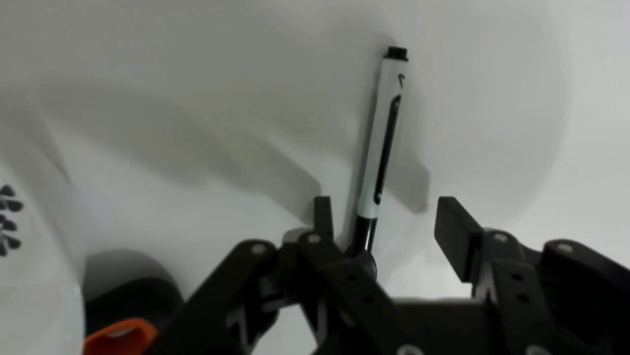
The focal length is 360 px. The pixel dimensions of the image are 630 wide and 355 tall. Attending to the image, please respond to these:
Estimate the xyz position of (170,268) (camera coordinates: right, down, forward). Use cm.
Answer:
(-6.9, 4.2, 16.8)

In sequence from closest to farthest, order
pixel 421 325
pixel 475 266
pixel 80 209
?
1. pixel 421 325
2. pixel 475 266
3. pixel 80 209

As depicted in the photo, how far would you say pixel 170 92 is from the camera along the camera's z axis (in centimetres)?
14.4

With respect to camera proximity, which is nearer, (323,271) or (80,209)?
(323,271)

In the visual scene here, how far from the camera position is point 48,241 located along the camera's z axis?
149 mm

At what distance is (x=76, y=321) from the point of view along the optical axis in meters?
0.15

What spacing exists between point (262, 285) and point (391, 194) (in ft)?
0.28

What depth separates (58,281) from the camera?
0.15 m

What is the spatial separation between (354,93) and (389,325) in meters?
0.10

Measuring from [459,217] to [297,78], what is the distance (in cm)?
8.6

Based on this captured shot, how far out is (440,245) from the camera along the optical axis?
0.16 m

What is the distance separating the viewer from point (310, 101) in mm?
152

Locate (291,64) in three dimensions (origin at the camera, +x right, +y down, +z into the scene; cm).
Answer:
(-1.1, -4.6, 14.6)

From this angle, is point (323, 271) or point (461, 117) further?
point (461, 117)

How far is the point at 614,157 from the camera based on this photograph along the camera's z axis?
0.594 feet

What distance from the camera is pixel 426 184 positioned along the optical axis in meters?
0.17

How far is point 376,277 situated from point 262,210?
0.213ft

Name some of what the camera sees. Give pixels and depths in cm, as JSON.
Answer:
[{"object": "marker", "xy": [384, 133], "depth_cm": 15.7}]
